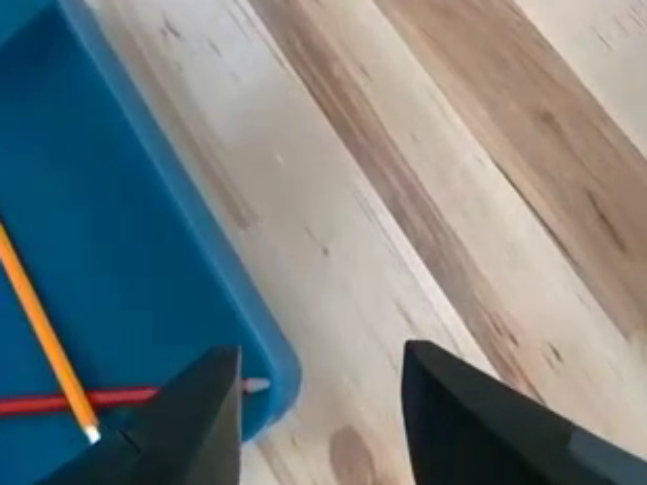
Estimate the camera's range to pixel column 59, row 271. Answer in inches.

12.2 inches

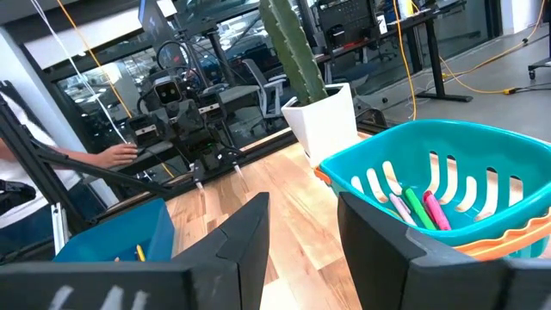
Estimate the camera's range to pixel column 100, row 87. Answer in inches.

130.8 inches

